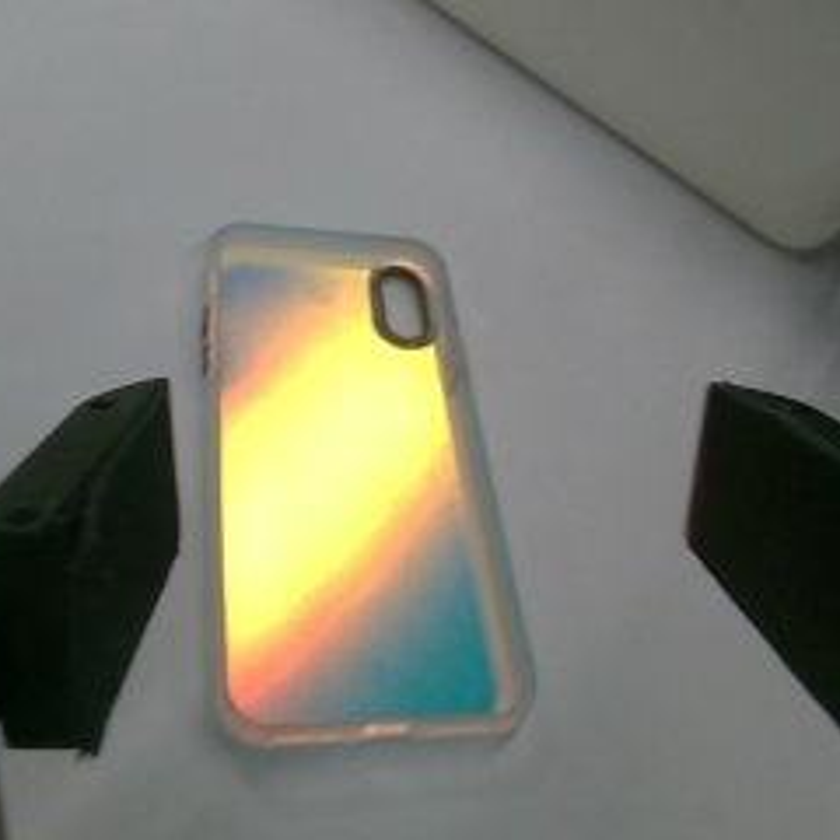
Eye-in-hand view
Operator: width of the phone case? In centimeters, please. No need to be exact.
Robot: 8 cm
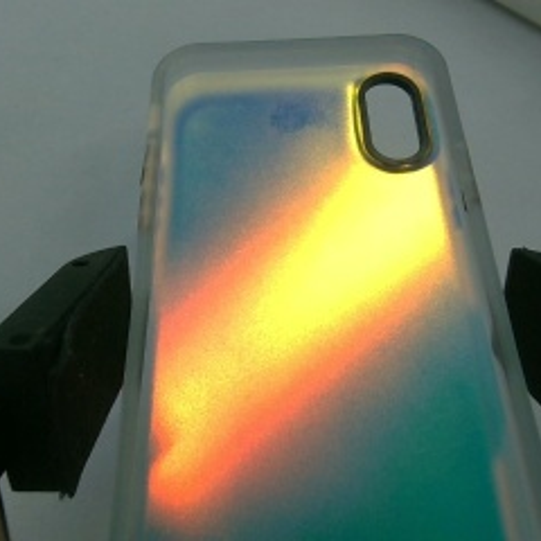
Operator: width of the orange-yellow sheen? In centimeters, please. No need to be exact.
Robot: 3 cm
